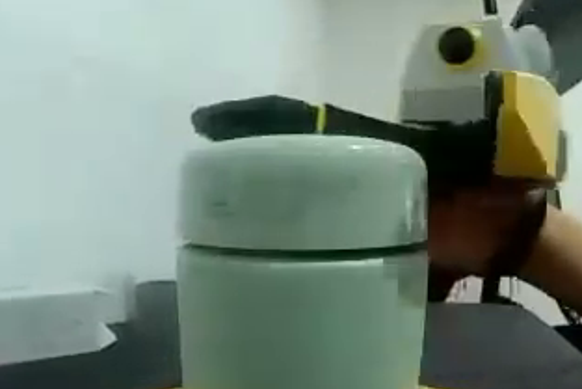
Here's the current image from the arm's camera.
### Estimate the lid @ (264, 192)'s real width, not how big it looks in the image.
20 mm

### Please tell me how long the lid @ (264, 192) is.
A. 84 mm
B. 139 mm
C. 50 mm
C. 50 mm

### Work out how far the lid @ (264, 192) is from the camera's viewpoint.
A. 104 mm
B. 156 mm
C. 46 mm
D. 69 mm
D. 69 mm

